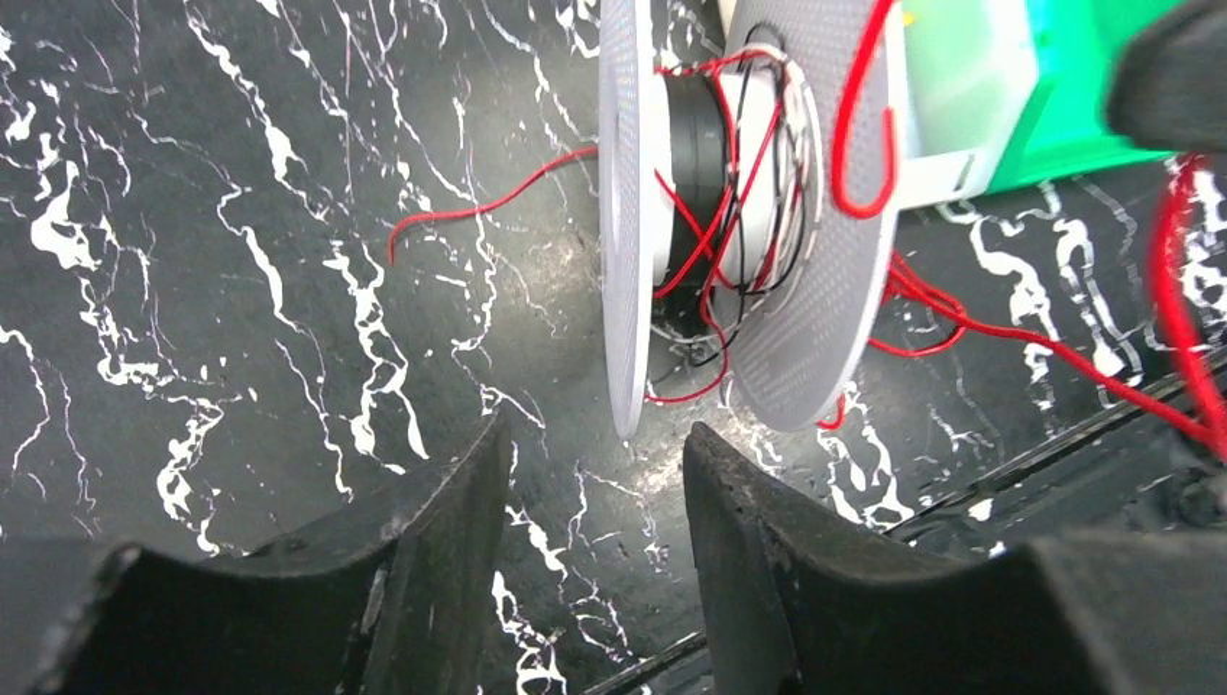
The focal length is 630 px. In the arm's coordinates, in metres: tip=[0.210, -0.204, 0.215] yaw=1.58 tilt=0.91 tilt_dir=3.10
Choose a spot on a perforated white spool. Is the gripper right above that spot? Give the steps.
Perforated white spool: at (803, 339)
Spot straight below the gripper: (573, 397)
Offset right in the image ≈ 0.073 m
Offset up in the image ≈ 0.025 m
Image right, in the arm's axes = (cos(yaw), sin(yaw)) = (cos(1.58), sin(1.58)) = (-0.009, 1.000)
Image up, in the arm's axes = (-sin(yaw), cos(yaw)) = (-1.000, -0.009)
Move = offset right · image right + offset up · image up = 0.073 · (-0.009, 1.000) + 0.025 · (-1.000, -0.009) = (-0.026, 0.073) m
Goal = tip + move = (0.210, -0.204) + (-0.026, 0.073) = (0.184, -0.131) m
Distance to move = √((-0.026)² + 0.073²) = 0.077 m
Lined up (within 0.02 m)? 0.077 ≥ 0.02, so no
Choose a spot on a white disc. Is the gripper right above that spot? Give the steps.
White disc: at (628, 355)
Spot straight below the gripper: (573, 397)
Offset right in the image ≈ 0.013 m
Offset up in the image ≈ 0.019 m
Image right, in the arm's axes = (cos(yaw), sin(yaw)) = (cos(1.58), sin(1.58)) = (-0.009, 1.000)
Image up, in the arm's axes = (-sin(yaw), cos(yaw)) = (-1.000, -0.009)
Move = offset right · image right + offset up · image up = 0.013 · (-0.009, 1.000) + 0.019 · (-1.000, -0.009) = (-0.019, 0.013) m
Goal = tip + move = (0.210, -0.204) + (-0.019, 0.013) = (0.191, -0.191) m
Distance to move = √((-0.019)² + 0.013²) = 0.023 m
Lined up (within 0.02 m)? 0.023 ≥ 0.02, so no
